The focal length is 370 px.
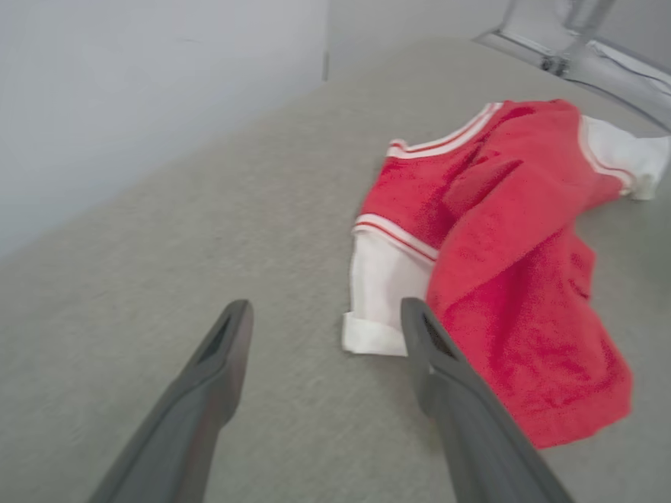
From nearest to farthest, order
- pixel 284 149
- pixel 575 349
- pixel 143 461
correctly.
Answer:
pixel 143 461 < pixel 575 349 < pixel 284 149

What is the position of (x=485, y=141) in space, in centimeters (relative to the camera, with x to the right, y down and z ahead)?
(13.7, -10.1, 34.2)

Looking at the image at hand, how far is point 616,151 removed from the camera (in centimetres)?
36.7

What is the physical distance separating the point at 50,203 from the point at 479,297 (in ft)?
1.490

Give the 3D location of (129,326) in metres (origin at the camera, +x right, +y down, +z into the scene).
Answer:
(-0.132, 0.048, 0.238)

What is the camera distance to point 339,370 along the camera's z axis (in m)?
0.231

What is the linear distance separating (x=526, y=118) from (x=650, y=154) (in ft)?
0.458

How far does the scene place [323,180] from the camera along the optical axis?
336mm

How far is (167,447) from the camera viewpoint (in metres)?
0.061

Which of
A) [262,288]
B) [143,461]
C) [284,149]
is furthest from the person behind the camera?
[284,149]

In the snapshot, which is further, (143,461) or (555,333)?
(555,333)

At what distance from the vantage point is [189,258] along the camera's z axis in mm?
275

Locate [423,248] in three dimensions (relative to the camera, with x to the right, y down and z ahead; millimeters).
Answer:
(66, -2, 281)

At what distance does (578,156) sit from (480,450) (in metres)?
0.353

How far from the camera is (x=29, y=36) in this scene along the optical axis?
31.1 centimetres

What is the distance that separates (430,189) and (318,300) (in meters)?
0.137

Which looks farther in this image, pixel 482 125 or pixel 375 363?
pixel 482 125

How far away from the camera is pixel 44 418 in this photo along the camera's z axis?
20.0cm

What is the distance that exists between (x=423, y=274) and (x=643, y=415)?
17.4cm

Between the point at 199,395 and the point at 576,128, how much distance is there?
1.351ft

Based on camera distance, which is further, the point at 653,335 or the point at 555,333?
the point at 653,335

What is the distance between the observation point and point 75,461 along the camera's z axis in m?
0.188

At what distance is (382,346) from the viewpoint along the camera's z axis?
23.7 cm
